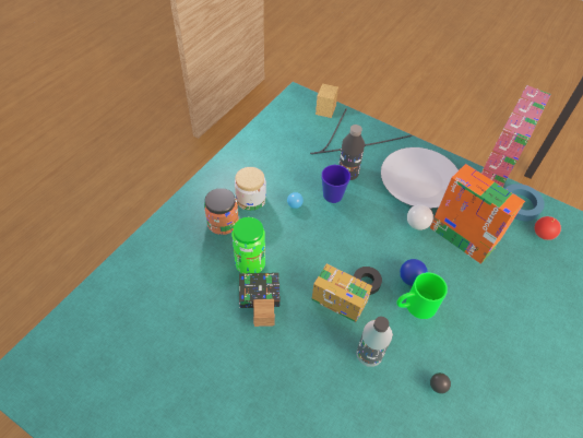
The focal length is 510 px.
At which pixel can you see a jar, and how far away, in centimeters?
(250, 188), 130.4 centimeters

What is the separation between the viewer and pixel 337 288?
45.33 inches

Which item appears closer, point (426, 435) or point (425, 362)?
point (426, 435)

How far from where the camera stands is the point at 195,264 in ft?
4.166

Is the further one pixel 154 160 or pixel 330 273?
pixel 154 160

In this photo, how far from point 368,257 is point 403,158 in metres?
0.366

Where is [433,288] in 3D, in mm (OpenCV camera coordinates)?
(341, 167, 1206)

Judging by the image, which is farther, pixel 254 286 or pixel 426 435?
pixel 254 286

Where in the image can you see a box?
[258, 288]

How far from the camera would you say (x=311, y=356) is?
1.134 meters

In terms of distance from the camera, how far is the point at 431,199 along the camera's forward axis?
1413 mm

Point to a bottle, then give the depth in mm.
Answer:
(353, 151), 1362 mm

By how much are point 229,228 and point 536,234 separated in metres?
0.814

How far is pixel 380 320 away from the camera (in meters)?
1.017

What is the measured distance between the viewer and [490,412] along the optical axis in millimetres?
1071

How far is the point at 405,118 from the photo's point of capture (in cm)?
276.2

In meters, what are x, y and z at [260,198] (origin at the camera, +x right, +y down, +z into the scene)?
(-0.083, -0.055, 1.346)

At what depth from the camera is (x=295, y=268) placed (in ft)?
4.176

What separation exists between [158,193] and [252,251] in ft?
4.422

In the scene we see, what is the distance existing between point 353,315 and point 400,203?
39.3 cm
